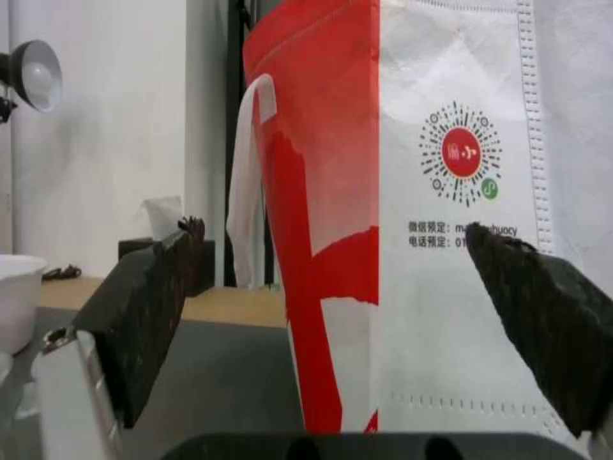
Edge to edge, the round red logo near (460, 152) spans 2.2 cm.
